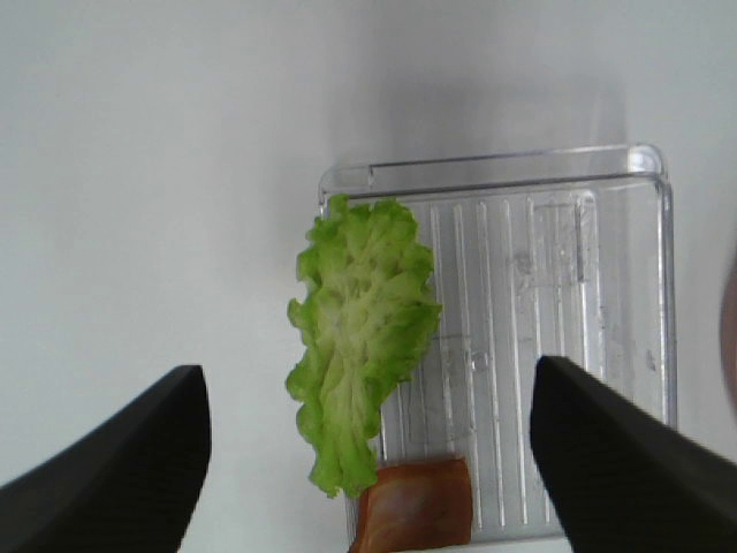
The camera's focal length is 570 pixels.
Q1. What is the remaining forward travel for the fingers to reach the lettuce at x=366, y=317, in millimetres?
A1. 110 mm.

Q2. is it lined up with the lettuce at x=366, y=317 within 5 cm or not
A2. Yes.

